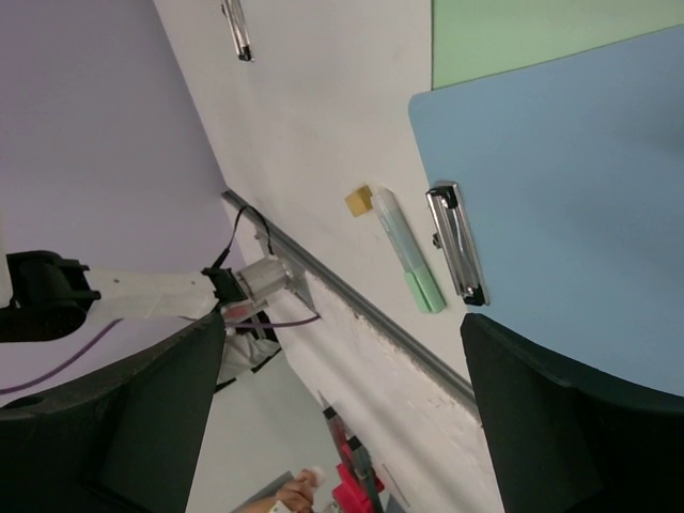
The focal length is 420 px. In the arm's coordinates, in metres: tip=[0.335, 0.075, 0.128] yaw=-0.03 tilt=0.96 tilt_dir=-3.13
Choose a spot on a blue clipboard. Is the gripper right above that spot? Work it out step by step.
Blue clipboard: pixel (566, 182)
Where the gripper would land: (583, 176)
Offset right in the image ~ -0.006 m
Offset up in the image ~ -0.008 m
Image right, in the arm's axes = (cos(yaw), sin(yaw)) = (cos(-0.03), sin(-0.03)) = (1.000, -0.030)
Image up, in the arm's axes = (-sin(yaw), cos(yaw)) = (0.030, 1.000)
Move = offset right * image right + offset up * image up = -0.006 * (1.000, -0.030) + (-0.008) * (0.030, 1.000) = (-0.006, -0.008) m
New position = tip + move = (0.335, 0.075) + (-0.006, -0.008) = (0.329, 0.067) m
Distance to move = sqrt((-0.006)**2 + (-0.008)**2) = 0.010 m
Lined up (within 0.02 m)? 0.010 < 0.02, so yes
